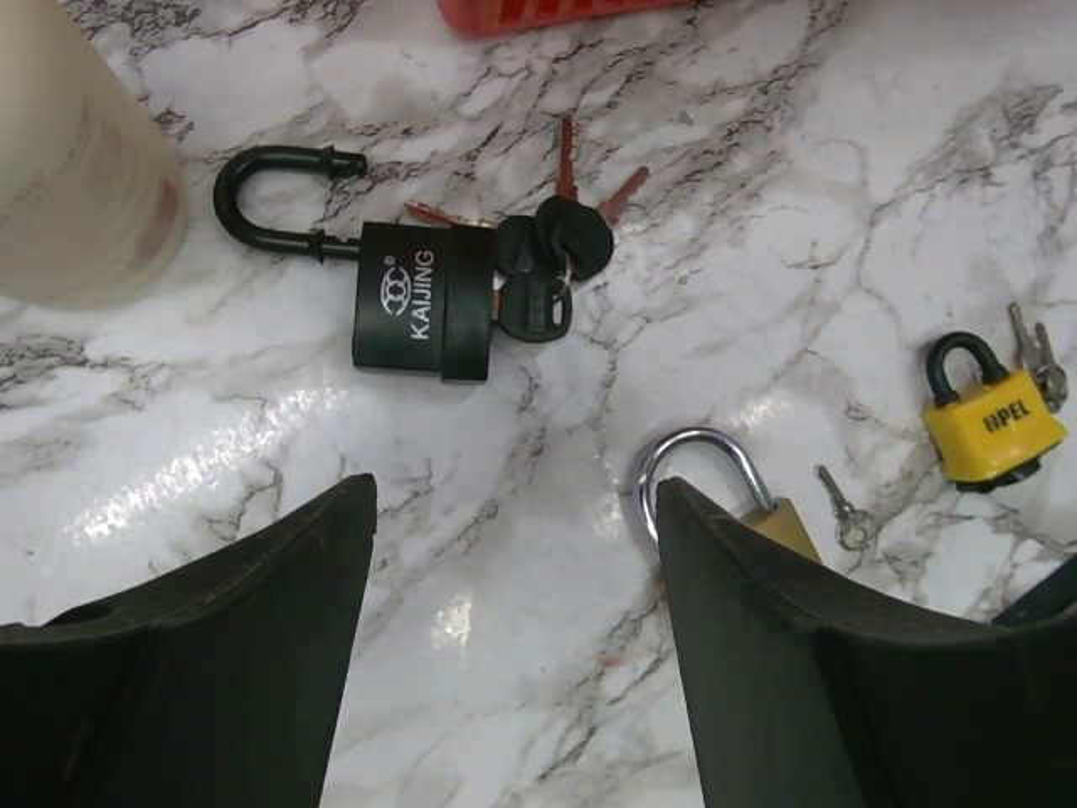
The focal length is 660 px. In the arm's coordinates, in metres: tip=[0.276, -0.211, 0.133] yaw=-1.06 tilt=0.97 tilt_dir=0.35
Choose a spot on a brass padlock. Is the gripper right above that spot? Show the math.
Brass padlock: pixel (776, 517)
Where the gripper would land: (461, 480)
Offset right in the image: about 0.129 m
Offset up in the image: about -0.016 m
Image right, in the arm's axes = (cos(yaw), sin(yaw)) = (cos(-1.06), sin(-1.06)) = (0.489, -0.872)
Image up, in the arm's axes = (-sin(yaw), cos(yaw)) = (0.872, 0.489)
Move = offset right * image right + offset up * image up = 0.129 * (0.489, -0.872) + (-0.016) * (0.872, 0.489) = (0.049, -0.120) m
Target = tip + move = (0.276, -0.211) + (0.049, -0.120) = (0.325, -0.331) m
Distance to move = sqrt(0.049^2 + (-0.120)^2) = 0.130 m
Lined up (within 0.02 m)? 0.130 >= 0.02, so no
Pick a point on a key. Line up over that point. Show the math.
Key: pixel (532, 303)
Where the gripper would land: (461, 480)
Offset right in the image: about 0.023 m
Offset up in the image: about 0.066 m
Image right, in the arm's axes = (cos(yaw), sin(yaw)) = (cos(-1.06), sin(-1.06)) = (0.489, -0.872)
Image up, in the arm's axes = (-sin(yaw), cos(yaw)) = (0.872, 0.489)
Move = offset right * image right + offset up * image up = 0.023 * (0.489, -0.872) + 0.066 * (0.872, 0.489) = (0.069, 0.012) m
Target = tip + move = (0.276, -0.211) + (0.069, 0.012) = (0.345, -0.199) m
Distance to move = sqrt(0.069^2 + 0.012^2) = 0.070 m
Lined up before the move (within 0.02 m)? 0.070 >= 0.02, so no
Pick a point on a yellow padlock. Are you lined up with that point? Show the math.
Yellow padlock: pixel (993, 430)
Where the gripper would land: (461, 480)
Offset right in the image: about 0.228 m
Offset up in the image: about 0.021 m
Image right, in the arm's axes = (cos(yaw), sin(yaw)) = (cos(-1.06), sin(-1.06)) = (0.489, -0.872)
Image up, in the arm's axes = (-sin(yaw), cos(yaw)) = (0.872, 0.489)
Move = offset right * image right + offset up * image up = 0.228 * (0.489, -0.872) + 0.021 * (0.872, 0.489) = (0.130, -0.189) m
Target = tip + move = (0.276, -0.211) + (0.130, -0.189) = (0.406, -0.400) m
Distance to move = sqrt(0.130^2 + (-0.189)^2) = 0.229 m
Lined up (within 0.02 m)? 0.229 >= 0.02, so no
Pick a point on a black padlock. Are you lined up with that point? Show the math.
Black padlock: pixel (424, 287)
Where the gripper would land: (461, 480)
Offset right in the image: about -0.017 m
Offset up in the image: about 0.068 m
Image right, in the arm's axes = (cos(yaw), sin(yaw)) = (cos(-1.06), sin(-1.06)) = (0.489, -0.872)
Image up, in the arm's axes = (-sin(yaw), cos(yaw)) = (0.872, 0.489)
Move = offset right * image right + offset up * image up = -0.017 * (0.489, -0.872) + 0.068 * (0.872, 0.489) = (0.051, 0.048) m
Target = tip + move = (0.276, -0.211) + (0.051, 0.048) = (0.327, -0.163) m
Distance to move = sqrt(0.051^2 + 0.048^2) = 0.070 m
Lined up (within 0.02 m)? 0.070 >= 0.02, so no
